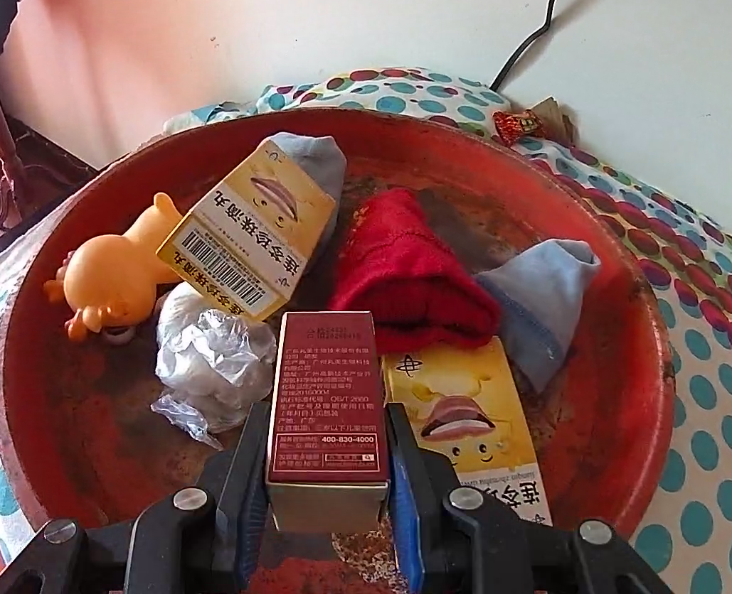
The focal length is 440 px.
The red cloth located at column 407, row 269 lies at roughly one hundred fifty-four millimetres from the camera.
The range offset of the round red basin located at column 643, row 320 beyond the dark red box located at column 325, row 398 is seventy-nine millimetres.
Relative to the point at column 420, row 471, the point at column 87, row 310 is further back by seventy-six millimetres.
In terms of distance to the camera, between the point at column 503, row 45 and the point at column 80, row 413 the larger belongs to the point at column 503, row 45.
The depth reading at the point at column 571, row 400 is one hundred ninety-two millimetres.
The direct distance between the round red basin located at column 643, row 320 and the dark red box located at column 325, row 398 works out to one hundred seventy millimetres.
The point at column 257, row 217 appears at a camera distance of one hundred seventy millimetres.
